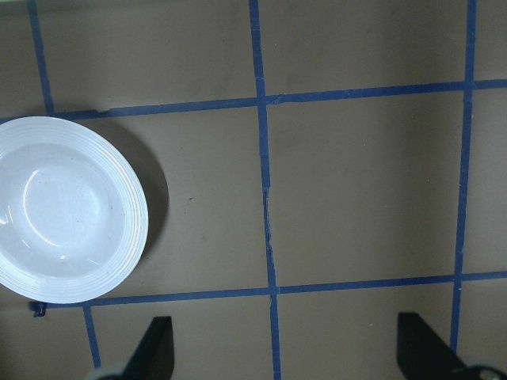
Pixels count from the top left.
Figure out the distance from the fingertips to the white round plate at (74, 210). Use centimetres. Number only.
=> 36.5
